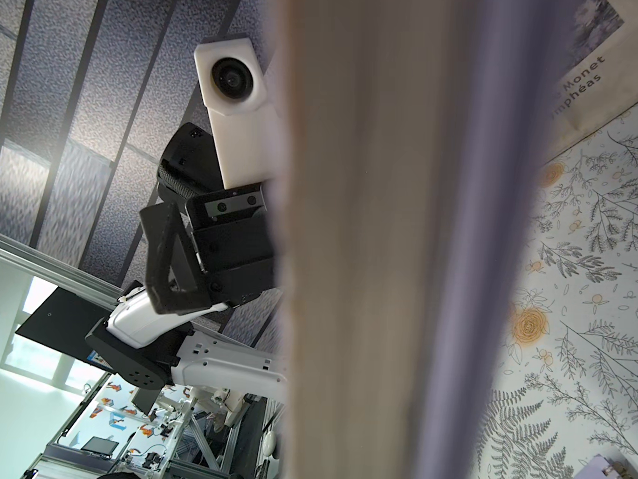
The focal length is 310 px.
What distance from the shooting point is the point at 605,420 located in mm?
238

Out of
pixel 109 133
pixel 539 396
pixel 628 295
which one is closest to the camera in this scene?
pixel 628 295

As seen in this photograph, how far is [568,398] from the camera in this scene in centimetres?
27.1

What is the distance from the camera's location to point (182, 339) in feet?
1.542

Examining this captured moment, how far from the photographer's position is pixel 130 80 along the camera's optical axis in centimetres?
63.3

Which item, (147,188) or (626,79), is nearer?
(626,79)

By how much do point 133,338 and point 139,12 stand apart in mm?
512

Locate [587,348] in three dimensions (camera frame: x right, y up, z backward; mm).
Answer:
(266, -100, -276)

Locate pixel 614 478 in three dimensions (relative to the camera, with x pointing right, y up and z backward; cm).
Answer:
(22.6, -17.1, -20.7)

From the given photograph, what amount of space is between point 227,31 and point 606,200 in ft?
2.106

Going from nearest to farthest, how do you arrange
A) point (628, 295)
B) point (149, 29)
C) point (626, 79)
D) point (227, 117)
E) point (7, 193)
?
1. point (227, 117)
2. point (628, 295)
3. point (626, 79)
4. point (149, 29)
5. point (7, 193)

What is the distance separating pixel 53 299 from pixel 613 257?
3.647ft

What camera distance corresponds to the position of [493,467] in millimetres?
305

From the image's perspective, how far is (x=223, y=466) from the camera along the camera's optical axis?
3.054 meters

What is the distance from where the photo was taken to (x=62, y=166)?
27.30 inches

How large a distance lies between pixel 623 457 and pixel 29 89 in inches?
37.98

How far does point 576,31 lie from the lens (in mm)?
354

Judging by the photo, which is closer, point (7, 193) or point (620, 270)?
point (620, 270)

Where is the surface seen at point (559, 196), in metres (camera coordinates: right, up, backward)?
(0.329, 0.054, -0.393)

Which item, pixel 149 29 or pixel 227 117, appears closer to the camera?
pixel 227 117

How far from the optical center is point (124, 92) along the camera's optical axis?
640 mm

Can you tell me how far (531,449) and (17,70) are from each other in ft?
3.090

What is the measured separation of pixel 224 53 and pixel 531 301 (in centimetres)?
39.6
